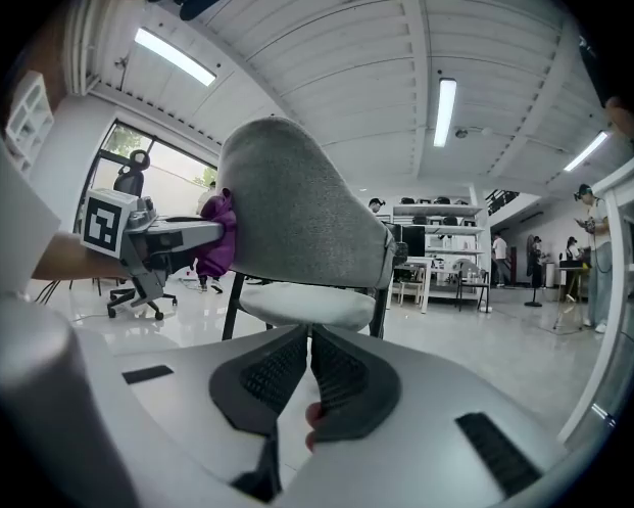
camera depth of the surface at column 257, row 185: 0.7ft.
point-to-point distance the surface at column 436, row 224–the surface at column 355, row 156: 7.2ft.
depth of the surface at column 288, row 187: 0.7ft.
3D dist the surface at column 180, row 178 to the surface at column 319, row 230: 13.3ft.
